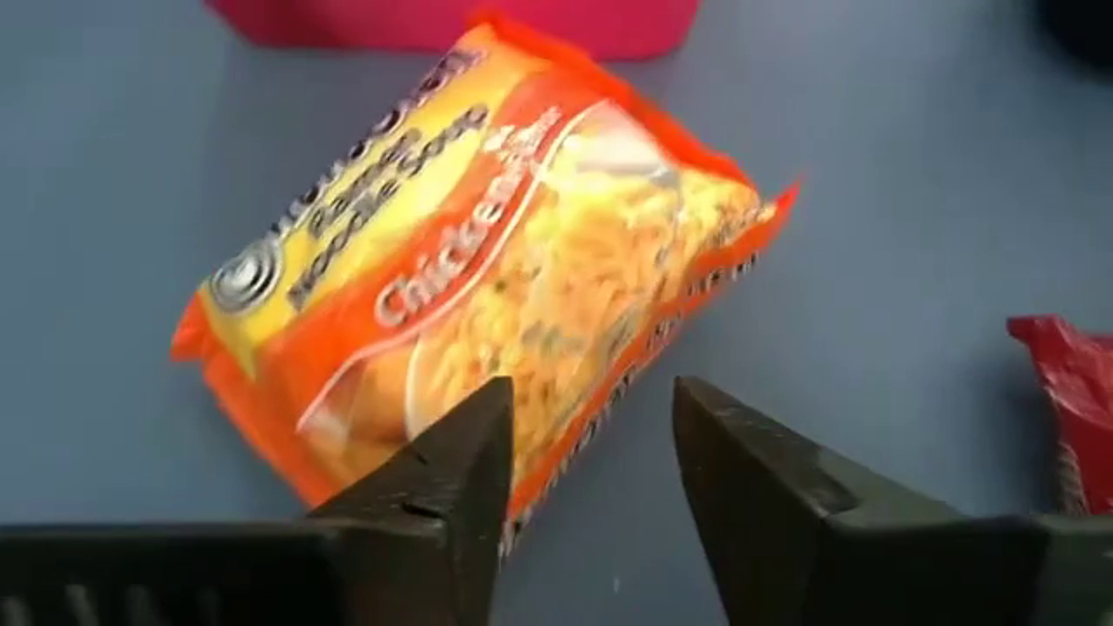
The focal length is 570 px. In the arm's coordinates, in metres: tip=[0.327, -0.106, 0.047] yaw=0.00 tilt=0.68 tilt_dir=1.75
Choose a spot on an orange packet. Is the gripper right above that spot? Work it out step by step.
Orange packet: pixel (515, 235)
Where the gripper would land: (612, 423)
Offset right in the picture ≈ -0.021 m
Offset up in the picture ≈ 0.042 m
Picture right, in the arm's axes = (cos(yaw), sin(yaw)) = (cos(0.00), sin(0.00)) = (1.000, 0.000)
Picture up, in the arm's axes = (-sin(yaw), cos(yaw)) = (0.000, 1.000)
Move = offset right · picture right + offset up · picture up = -0.021 · (1.000, 0.000) + 0.042 · (0.000, 1.000) = (-0.021, 0.042) m
Goal = tip + move = (0.327, -0.106) + (-0.021, 0.042) = (0.306, -0.064) m
Length of the move = √((-0.021)² + 0.042²) = 0.047 m
Lined up (within 0.02 m)? 0.047 ≥ 0.02, so no
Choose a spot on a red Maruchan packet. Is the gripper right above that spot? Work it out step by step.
Red Maruchan packet: pixel (1072, 355)
Where the gripper would land: (612, 423)
Offset right in the picture ≈ 0.114 m
Offset up in the picture ≈ 0.016 m
Picture right, in the arm's axes = (cos(yaw), sin(yaw)) = (cos(0.00), sin(0.00)) = (1.000, 0.000)
Picture up, in the arm's axes = (-sin(yaw), cos(yaw)) = (0.000, 1.000)
Move = offset right · picture right + offset up · picture up = 0.114 · (1.000, 0.000) + 0.016 · (0.000, 1.000) = (0.114, 0.016) m
Goal = tip + move = (0.327, -0.106) + (0.114, 0.016) = (0.441, -0.090) m
Length of the move = √(0.114² + 0.016²) = 0.115 m
Lined up (within 0.02 m)? 0.115 ≥ 0.02, so no
